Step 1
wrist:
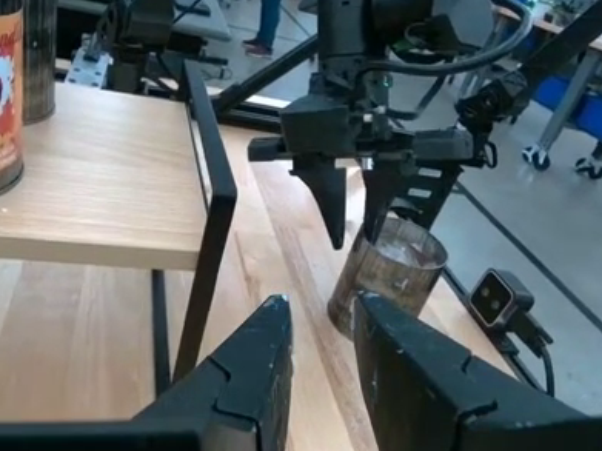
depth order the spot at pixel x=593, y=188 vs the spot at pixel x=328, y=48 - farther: the spot at pixel x=593, y=188
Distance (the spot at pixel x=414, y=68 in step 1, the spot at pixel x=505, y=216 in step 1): 257.6 centimeters
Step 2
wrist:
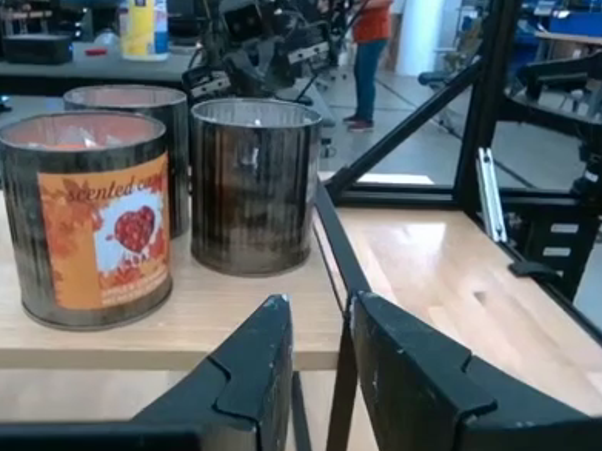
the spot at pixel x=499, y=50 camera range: 72.2 centimeters
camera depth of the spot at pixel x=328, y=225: 28.4 centimeters
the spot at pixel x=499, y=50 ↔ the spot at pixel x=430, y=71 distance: 445.0 centimeters
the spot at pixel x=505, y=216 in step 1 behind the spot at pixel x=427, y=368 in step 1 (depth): 264.5 centimeters
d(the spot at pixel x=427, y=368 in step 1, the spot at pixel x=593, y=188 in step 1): 402.2 centimeters
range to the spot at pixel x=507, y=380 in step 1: 6.8 centimeters
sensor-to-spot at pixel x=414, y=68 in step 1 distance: 34.6 centimeters
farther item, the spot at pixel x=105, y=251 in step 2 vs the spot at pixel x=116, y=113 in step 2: the spot at pixel x=116, y=113 in step 2
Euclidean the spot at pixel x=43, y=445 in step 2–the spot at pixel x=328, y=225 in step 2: 25.2 centimeters
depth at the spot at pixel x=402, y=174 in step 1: 39.5 centimeters
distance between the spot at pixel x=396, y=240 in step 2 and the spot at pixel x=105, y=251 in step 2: 53.4 centimeters
